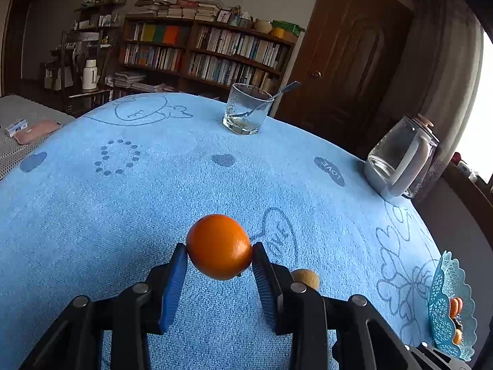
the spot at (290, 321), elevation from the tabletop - 70 millimeters
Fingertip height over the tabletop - 31 millimeters
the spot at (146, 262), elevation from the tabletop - 0 millimeters
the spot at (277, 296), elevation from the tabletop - 72 millimeters
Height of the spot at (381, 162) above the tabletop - 44 millimeters
